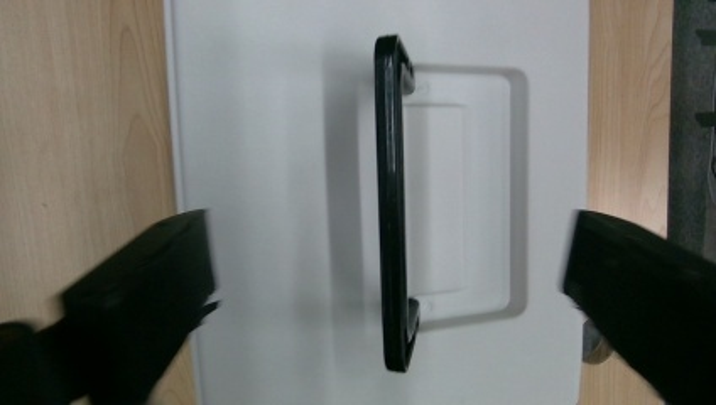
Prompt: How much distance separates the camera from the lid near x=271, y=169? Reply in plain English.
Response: Roughly 12.0 cm.

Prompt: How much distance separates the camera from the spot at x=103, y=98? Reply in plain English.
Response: Roughly 24.9 cm.

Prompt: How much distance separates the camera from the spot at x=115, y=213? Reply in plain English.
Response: Roughly 25.6 cm.

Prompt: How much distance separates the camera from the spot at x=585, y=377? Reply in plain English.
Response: Roughly 35.7 cm.

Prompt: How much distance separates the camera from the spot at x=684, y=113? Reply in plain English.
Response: Roughly 116.0 cm.

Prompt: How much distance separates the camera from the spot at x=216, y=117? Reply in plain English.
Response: Roughly 11.3 cm.

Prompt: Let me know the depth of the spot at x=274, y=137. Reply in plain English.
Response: The camera is 11.9 cm from the spot at x=274, y=137.

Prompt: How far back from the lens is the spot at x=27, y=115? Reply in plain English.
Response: It's 24.1 cm away.

